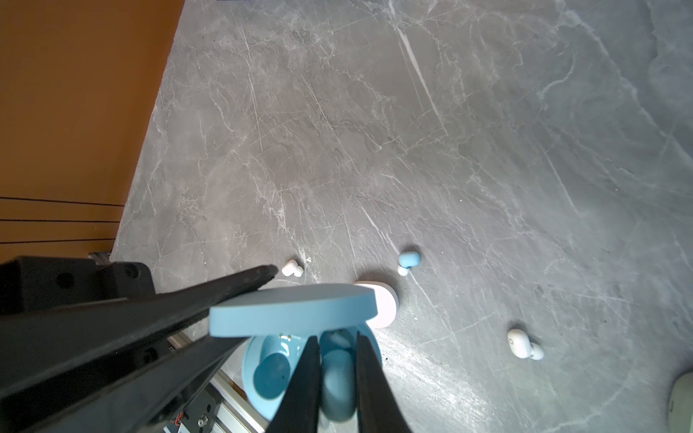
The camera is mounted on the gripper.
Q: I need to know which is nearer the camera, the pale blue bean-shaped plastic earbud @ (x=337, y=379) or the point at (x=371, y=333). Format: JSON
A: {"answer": "pale blue bean-shaped plastic earbud @ (x=337, y=379)"}
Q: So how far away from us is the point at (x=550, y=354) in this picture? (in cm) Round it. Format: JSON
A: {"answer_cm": 21}
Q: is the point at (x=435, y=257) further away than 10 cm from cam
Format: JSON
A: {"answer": true}
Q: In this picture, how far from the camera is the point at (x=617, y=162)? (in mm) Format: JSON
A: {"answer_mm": 201}
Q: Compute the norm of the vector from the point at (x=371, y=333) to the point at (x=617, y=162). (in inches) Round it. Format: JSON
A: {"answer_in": 10}
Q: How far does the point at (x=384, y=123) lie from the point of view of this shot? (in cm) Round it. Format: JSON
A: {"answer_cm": 28}
